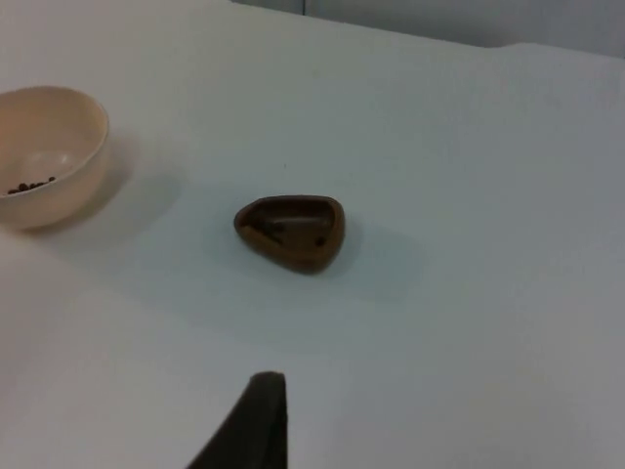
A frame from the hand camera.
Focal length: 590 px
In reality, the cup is 89 mm wide.
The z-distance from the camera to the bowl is 573 mm.
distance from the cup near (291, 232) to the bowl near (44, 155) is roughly 257 mm
